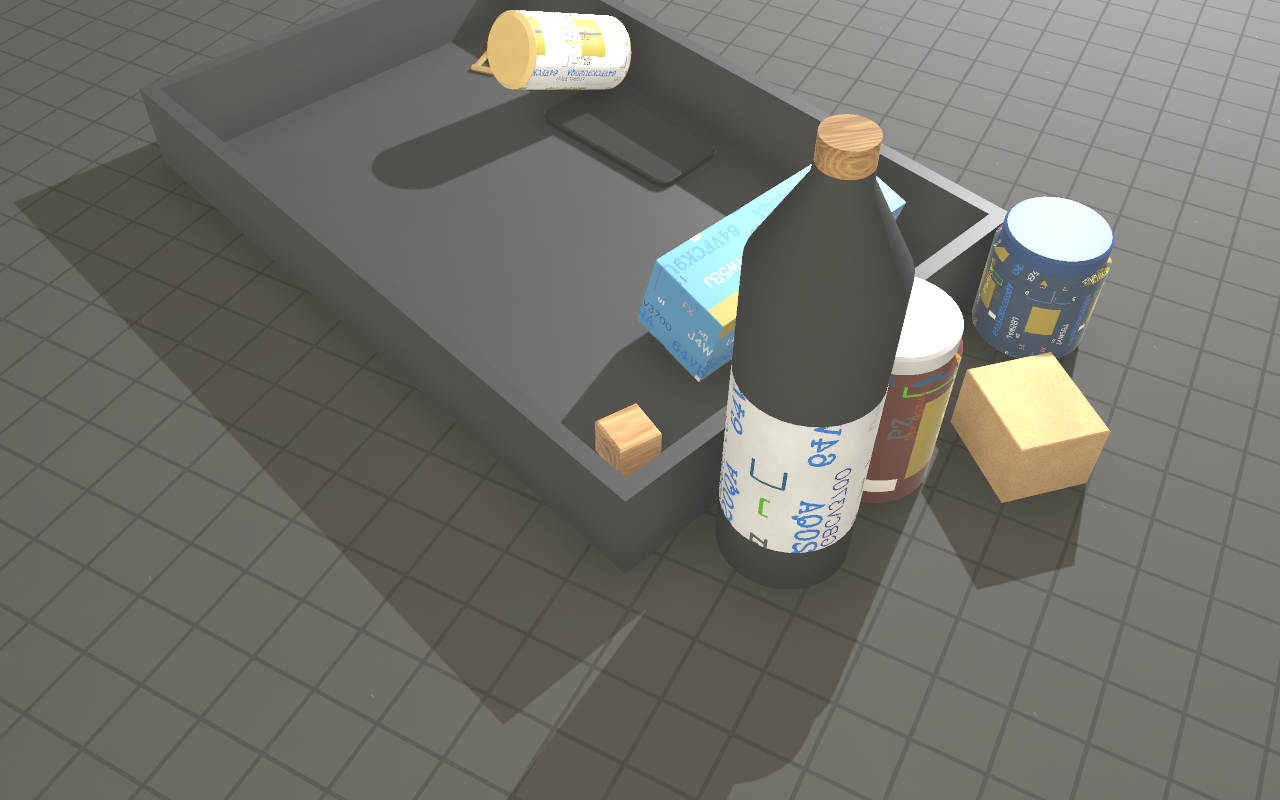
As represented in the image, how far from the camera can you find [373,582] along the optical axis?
0.74 meters

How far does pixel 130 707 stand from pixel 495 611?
0.22 m

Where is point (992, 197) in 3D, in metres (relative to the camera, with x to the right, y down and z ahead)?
(0.307, -0.176, 1.014)

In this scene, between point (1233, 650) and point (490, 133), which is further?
point (490, 133)

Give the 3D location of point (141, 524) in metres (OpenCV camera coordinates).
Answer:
(-0.328, 0.082, 0.765)

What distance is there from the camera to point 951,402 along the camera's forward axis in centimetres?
84.8

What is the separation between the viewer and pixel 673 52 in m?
1.05

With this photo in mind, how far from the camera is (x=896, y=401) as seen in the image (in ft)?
2.31

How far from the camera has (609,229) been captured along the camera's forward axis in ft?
3.19

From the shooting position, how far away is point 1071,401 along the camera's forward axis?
77.4 centimetres

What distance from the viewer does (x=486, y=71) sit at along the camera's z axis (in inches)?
44.51

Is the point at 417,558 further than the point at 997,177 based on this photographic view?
No

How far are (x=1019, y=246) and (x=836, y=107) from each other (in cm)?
34.4

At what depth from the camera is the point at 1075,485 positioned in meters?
0.80

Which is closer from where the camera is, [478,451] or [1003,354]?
[478,451]

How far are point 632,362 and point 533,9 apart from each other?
490 millimetres

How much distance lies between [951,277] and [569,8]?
1.633ft

